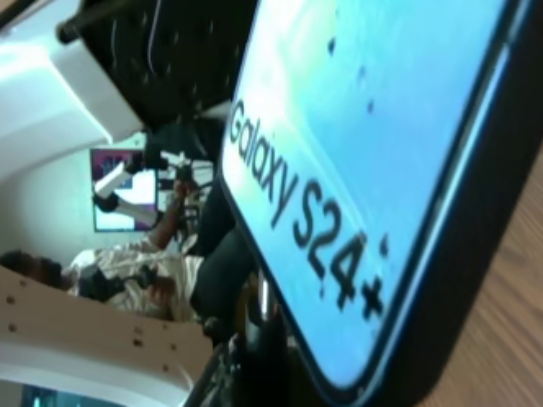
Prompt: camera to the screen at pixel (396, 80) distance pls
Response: Estimated at 5.1 cm.

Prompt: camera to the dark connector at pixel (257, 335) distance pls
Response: Estimated at 9.0 cm.

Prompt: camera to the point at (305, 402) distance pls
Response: Estimated at 7.1 cm.

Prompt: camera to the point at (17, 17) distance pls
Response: Estimated at 22.9 cm.

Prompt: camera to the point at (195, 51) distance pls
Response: Estimated at 20.1 cm.

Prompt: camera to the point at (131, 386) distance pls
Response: Estimated at 37.7 cm.

